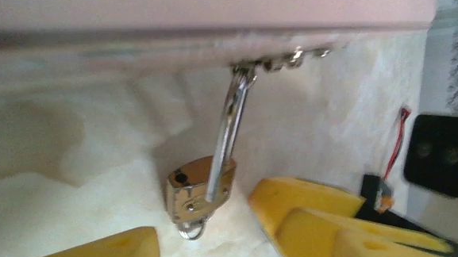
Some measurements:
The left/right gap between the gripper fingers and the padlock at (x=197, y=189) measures 2.0 centimetres to the left.
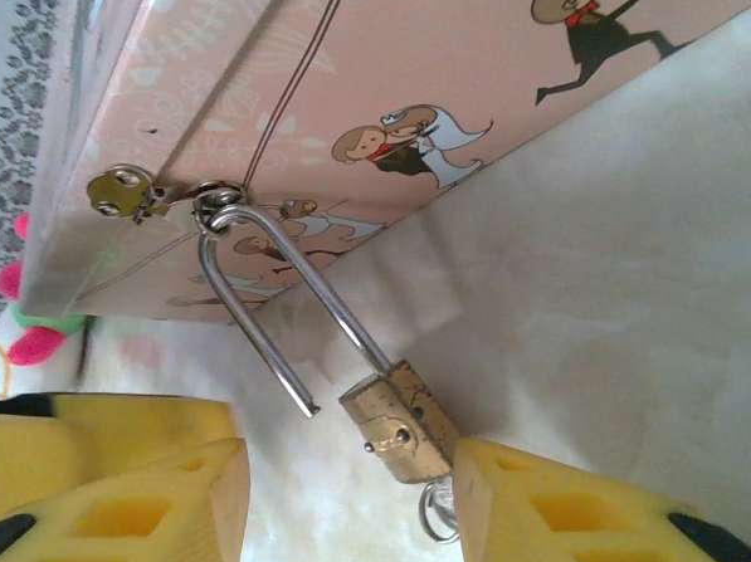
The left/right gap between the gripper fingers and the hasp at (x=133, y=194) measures 4.8 centimetres to the left.
